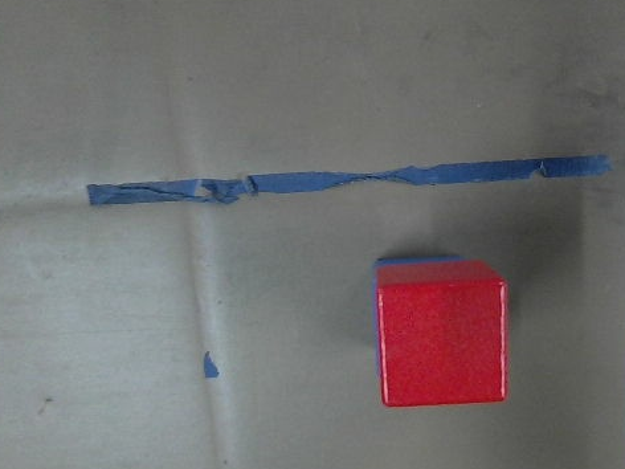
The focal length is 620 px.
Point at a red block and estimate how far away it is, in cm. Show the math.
Pixel: (441, 337)
Opposite edges: (378, 332), (507, 332)
Span in the image = 507 - 378 = 129 px
Real span ~ 5.4 cm
Depth = focal length * real span / span in the image = 620 * 5.4 / 129 = 26.0 cm
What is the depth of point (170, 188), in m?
0.33
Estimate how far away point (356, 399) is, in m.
0.36
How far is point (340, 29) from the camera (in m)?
0.31
